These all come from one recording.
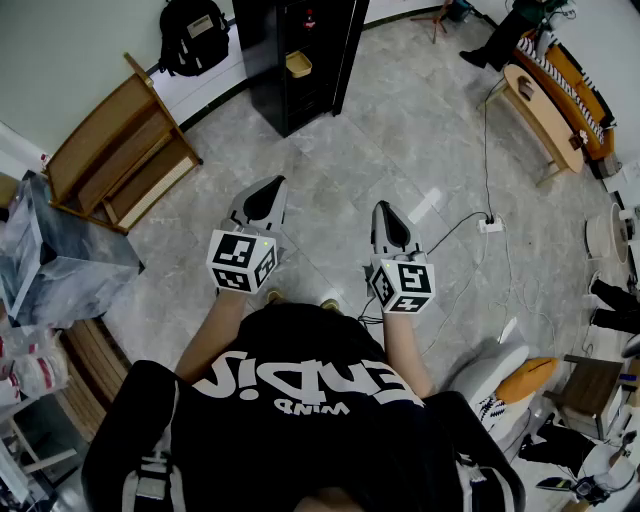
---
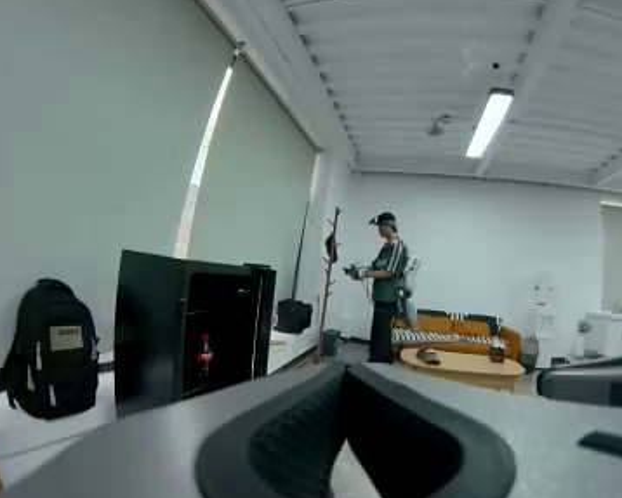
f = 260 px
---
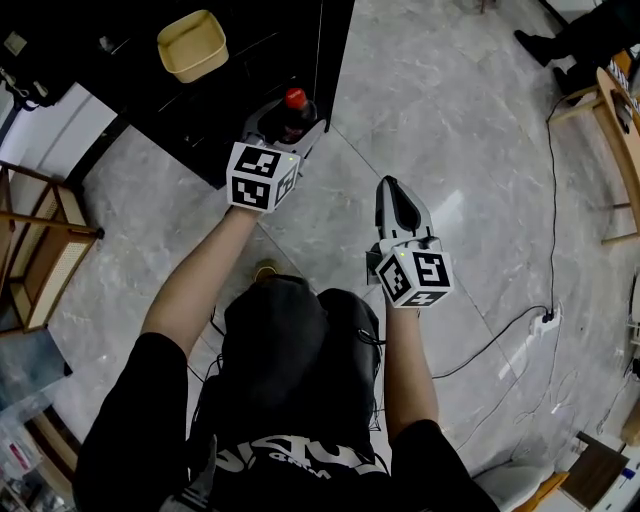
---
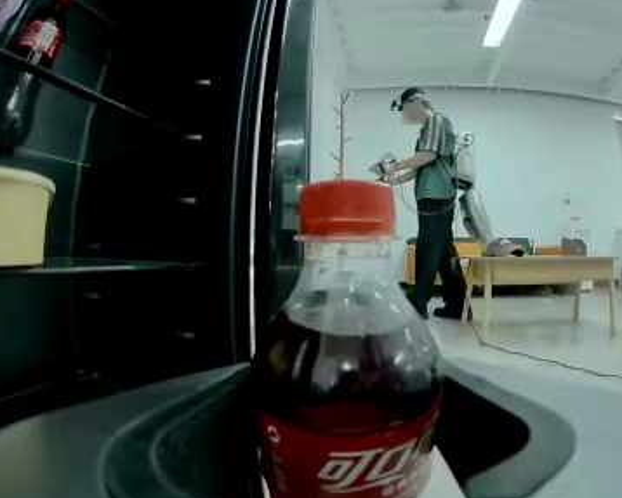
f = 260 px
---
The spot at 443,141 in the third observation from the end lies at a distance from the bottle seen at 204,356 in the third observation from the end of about twelve feet.
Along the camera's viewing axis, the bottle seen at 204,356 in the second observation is three feet out.
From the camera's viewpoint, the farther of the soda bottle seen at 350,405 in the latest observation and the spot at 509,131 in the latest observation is the spot at 509,131 in the latest observation.
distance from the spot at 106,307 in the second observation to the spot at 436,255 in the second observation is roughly twelve feet
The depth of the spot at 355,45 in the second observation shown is six feet.
